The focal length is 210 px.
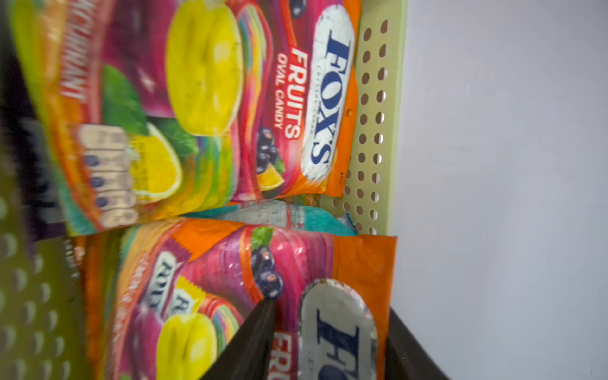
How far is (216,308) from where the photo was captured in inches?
3.74

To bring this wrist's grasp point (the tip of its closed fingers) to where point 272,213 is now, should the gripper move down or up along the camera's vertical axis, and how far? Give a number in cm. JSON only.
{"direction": "up", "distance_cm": 3.7}

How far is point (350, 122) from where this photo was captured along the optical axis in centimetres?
16.7

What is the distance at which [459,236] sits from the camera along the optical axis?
9.22 inches

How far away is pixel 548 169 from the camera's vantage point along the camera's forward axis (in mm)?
179

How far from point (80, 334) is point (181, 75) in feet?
0.46

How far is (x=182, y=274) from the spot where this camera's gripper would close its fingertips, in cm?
6.4

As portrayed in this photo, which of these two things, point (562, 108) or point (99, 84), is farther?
point (562, 108)

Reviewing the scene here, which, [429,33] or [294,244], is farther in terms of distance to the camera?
[429,33]

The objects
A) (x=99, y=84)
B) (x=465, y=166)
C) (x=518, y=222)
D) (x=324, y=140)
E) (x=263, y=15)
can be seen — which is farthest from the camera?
(x=465, y=166)

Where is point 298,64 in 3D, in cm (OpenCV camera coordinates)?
(-0.6, -6.7, 12.2)

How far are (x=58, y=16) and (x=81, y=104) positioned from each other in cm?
2.5

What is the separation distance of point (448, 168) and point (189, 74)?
0.824 feet

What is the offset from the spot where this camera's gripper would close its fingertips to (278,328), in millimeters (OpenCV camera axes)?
(-13, -1, -13)

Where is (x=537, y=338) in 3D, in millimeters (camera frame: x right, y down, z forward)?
(209, 127, 195)

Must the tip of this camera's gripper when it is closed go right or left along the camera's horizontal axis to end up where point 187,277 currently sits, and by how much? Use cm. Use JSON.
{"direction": "left", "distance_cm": 5.9}

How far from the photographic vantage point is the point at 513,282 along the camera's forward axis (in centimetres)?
20.3

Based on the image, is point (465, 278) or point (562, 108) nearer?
point (562, 108)

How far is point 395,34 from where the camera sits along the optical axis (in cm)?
14.5

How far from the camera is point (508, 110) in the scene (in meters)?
0.19

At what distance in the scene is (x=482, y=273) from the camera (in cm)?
22.1

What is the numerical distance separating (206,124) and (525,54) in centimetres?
26.1

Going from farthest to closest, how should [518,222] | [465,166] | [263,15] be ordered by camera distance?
1. [465,166]
2. [518,222]
3. [263,15]

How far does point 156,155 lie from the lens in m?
0.10

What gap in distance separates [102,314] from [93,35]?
0.13 metres

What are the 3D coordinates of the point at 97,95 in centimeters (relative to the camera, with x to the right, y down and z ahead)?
(-8.0, -3.4, 8.0)
